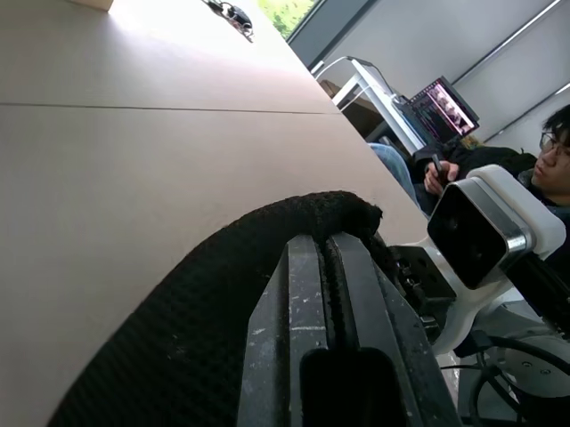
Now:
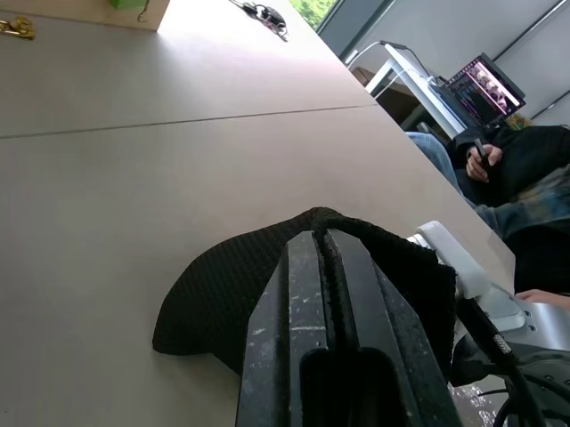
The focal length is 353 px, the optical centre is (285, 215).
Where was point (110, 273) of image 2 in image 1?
[18, 268]
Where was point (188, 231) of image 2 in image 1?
[123, 225]
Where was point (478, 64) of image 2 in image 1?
[438, 86]
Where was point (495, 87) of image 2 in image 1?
[453, 109]
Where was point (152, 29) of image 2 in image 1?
[102, 9]
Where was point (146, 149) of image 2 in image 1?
[82, 132]
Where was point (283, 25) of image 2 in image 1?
[249, 26]
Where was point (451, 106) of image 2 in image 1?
[412, 123]
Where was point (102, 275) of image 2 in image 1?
[7, 269]
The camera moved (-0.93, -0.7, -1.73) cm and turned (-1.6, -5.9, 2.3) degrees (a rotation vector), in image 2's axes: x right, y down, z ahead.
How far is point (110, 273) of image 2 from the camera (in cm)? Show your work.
Match in image 1: (18, 268)
Lens distortion: small
With the camera's turn undone = (18, 268) rotated by (1.6, 5.9, -2.3) degrees = (74, 264)
Parallax in x = 74 − 110 = -36 px
Pixels from centre = 74 − 285 = -211 px
Depth = (focal length × move right − pixels from centre × move ahead) / parallax = (353 × (-0.93) − (-211) × (-1.73)) / (-36) = (-328.29 − 365.03) / (-36) = -693.32 / (-36) = 19.3 cm
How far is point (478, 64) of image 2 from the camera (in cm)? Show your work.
Match in image 1: (438, 86)
Lens distortion: small
With the camera's turn undone = (438, 86) rotated by (1.6, 5.9, -2.3) degrees = (479, 60)
Parallax in y = 60 − 64 = -4 px, too small to triangulate
Estimated depth ≈ 152.3 cm
